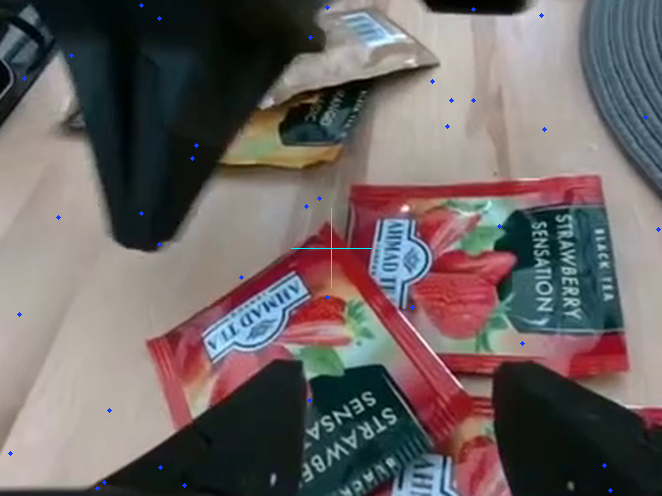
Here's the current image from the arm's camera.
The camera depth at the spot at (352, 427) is 13.3 centimeters.
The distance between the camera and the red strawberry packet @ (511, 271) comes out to 15.7 centimeters.
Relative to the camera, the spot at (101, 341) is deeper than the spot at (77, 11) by 3.3 centimeters.
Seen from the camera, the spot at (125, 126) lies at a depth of 15.4 centimeters.
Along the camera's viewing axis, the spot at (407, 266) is 16.5 centimeters out.
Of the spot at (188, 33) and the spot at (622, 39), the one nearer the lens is the spot at (188, 33).
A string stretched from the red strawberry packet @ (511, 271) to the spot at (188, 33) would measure 10.1 centimeters.
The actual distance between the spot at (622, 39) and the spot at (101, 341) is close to 21.4 centimeters.
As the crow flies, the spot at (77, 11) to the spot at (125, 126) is 2.9 centimeters.
